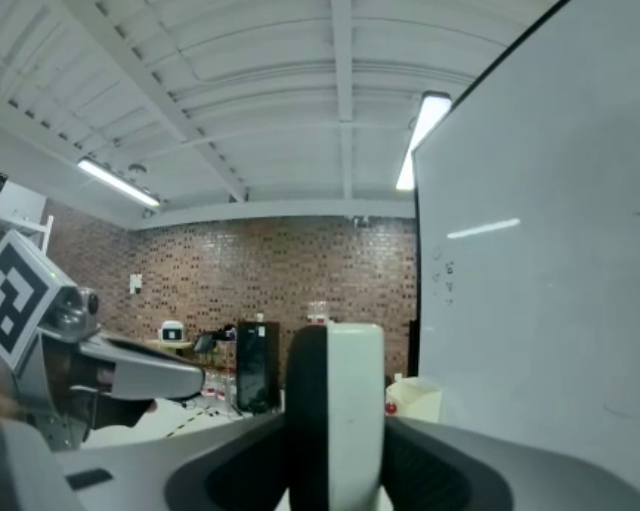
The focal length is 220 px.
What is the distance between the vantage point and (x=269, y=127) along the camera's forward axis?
6.177ft

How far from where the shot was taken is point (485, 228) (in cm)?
38.6

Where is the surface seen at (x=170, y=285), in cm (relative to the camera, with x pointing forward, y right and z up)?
(309.3, -227.9, -38.0)

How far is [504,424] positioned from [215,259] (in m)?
3.391

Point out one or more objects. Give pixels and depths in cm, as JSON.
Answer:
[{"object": "black-and-white block eraser", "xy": [346, 434], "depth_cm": 6.8}]

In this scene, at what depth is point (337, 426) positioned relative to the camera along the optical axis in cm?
6.8

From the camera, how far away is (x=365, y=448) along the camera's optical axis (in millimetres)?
69

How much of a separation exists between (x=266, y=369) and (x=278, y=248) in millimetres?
1544

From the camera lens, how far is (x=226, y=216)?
3.230m

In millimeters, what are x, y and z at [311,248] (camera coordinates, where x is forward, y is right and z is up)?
(2939, -116, 89)

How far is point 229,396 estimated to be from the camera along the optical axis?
2.119 metres

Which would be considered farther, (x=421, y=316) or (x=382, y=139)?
(x=382, y=139)

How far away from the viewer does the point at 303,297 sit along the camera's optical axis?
2.772m

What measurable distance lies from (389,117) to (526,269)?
2.139m

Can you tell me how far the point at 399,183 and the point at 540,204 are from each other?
7.017ft

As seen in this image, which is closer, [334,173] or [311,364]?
[311,364]

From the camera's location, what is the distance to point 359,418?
7.1 centimetres

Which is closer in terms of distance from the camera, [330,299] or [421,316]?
[421,316]
